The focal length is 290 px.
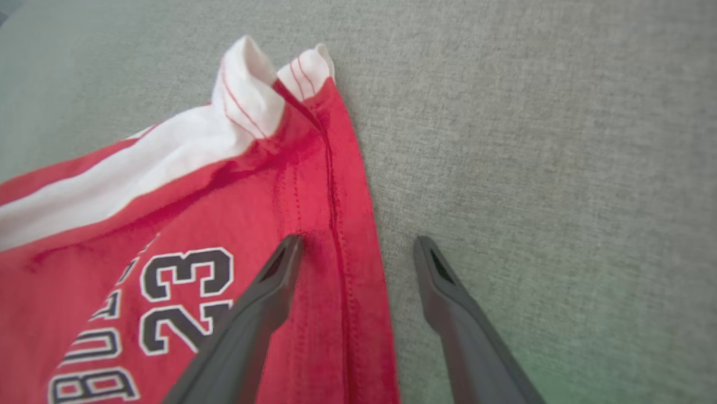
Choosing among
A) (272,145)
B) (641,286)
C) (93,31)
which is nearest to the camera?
(641,286)

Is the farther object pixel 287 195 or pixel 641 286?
pixel 287 195

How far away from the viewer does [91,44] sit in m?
0.20

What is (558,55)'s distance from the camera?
92 mm

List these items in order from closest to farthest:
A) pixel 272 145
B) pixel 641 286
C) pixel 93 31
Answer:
pixel 641 286 < pixel 272 145 < pixel 93 31

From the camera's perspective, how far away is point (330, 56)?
11.9 cm

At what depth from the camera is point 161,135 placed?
11.2 centimetres

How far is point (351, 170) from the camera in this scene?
10.1 cm

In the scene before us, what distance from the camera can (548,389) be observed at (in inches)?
2.90

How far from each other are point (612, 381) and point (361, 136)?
0.10 meters

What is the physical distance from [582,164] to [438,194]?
0.04 meters

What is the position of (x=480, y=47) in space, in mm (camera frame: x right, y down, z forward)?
(44, -55, 100)

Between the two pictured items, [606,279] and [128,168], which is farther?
[128,168]

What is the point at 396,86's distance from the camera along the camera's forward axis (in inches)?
4.20

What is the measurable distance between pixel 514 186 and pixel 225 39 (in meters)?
0.15

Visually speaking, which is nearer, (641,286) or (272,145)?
(641,286)

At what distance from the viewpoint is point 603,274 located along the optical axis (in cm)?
7.5

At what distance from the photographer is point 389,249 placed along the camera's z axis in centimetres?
9.3

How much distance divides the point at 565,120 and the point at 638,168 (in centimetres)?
2.4

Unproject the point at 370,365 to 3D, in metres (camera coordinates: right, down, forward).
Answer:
(0.004, 0.050, 0.086)

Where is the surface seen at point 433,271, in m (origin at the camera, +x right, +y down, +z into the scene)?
(0.021, 0.020, 0.080)

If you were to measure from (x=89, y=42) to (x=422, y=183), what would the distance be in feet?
0.89

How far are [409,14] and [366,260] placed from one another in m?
0.10
